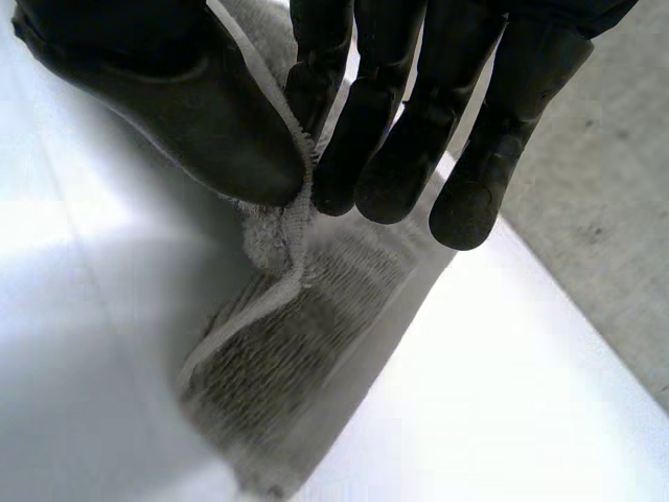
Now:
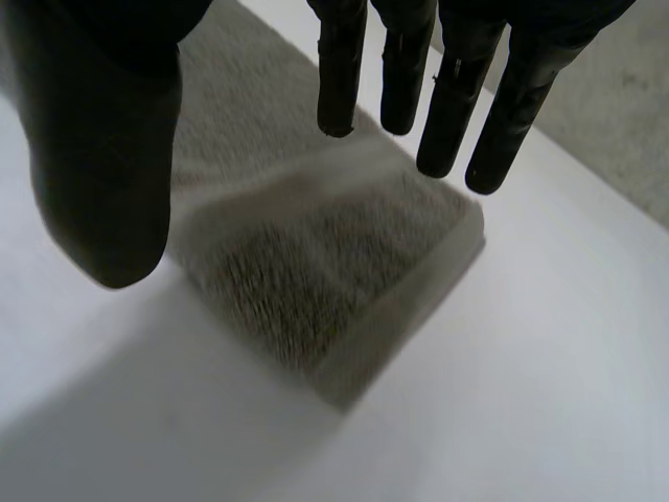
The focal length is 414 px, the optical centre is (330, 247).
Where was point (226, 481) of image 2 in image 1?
out of view
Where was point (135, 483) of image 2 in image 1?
out of view
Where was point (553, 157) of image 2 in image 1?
[653, 421]
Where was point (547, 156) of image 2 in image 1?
[646, 418]
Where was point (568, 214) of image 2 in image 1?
out of view
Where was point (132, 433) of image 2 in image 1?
out of view
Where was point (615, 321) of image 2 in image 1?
out of view
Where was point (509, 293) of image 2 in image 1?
out of view
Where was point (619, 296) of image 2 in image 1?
out of view
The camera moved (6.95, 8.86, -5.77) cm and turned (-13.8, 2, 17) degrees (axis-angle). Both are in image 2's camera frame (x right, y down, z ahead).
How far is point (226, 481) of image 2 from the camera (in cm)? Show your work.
Match in image 1: out of view, so can't triangulate
Depth ≈ 23.2 cm
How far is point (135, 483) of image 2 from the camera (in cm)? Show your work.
Match in image 1: out of view, so can't triangulate
Depth ≈ 21.6 cm
